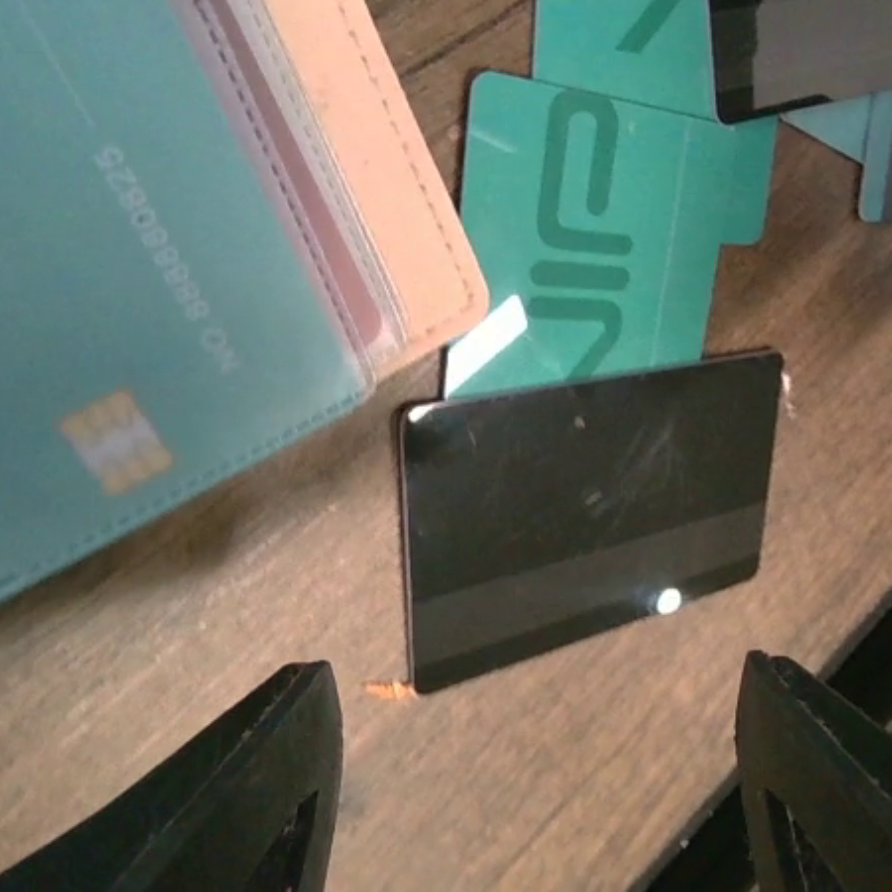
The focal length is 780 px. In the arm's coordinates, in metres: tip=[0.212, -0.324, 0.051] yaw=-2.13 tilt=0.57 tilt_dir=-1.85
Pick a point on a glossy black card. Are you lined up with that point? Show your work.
Glossy black card: pixel (573, 510)
Where the gripper would land: (408, 572)
Gap right in the picture ~ 0.033 m
Gap up in the picture ~ 0.003 m
Picture right, in the arm's axes = (cos(yaw), sin(yaw)) = (cos(-2.13), sin(-2.13)) = (-0.531, -0.848)
Picture up, in the arm's axes = (-sin(yaw), cos(yaw)) = (0.848, -0.531)
Move = gap right * picture right + gap up * picture up = 0.033 * (-0.531, -0.848) + 0.003 * (0.848, -0.531) = (-0.015, -0.030) m
Target = tip + move = (0.212, -0.324) + (-0.015, -0.030) = (0.197, -0.354) m
Length of the move = sqrt((-0.015)**2 + (-0.030)**2) = 0.034 m
Lined up (within 0.02 m)? 0.034 >= 0.02, so no
